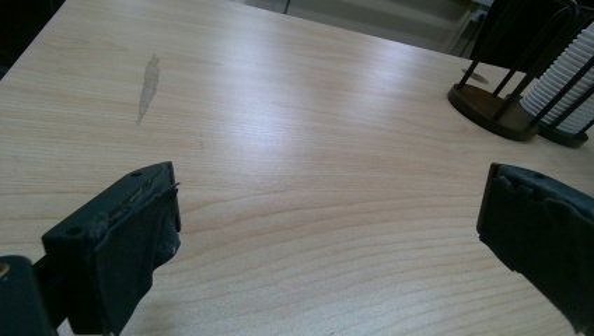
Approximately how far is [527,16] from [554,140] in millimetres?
1260

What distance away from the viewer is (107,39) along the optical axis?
23.7cm

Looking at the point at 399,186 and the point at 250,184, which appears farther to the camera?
the point at 399,186

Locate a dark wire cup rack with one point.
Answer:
(492, 105)

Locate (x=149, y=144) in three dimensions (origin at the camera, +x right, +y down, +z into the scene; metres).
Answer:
(-0.082, -0.013, 0.168)

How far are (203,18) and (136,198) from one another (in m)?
0.319

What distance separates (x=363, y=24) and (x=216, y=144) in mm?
1647

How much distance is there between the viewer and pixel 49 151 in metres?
0.145

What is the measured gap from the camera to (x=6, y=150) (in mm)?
139

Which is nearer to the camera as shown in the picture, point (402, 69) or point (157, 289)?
point (157, 289)

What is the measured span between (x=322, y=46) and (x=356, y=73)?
0.066 meters

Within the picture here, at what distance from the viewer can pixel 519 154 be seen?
12.18 inches

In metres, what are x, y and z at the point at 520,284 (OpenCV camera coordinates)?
(0.126, 0.066, 0.170)

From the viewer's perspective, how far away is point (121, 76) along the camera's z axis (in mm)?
207

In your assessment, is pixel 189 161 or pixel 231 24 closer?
pixel 189 161

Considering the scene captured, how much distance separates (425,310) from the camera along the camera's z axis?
0.140m

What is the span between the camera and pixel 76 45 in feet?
0.718

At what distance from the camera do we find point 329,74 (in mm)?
316
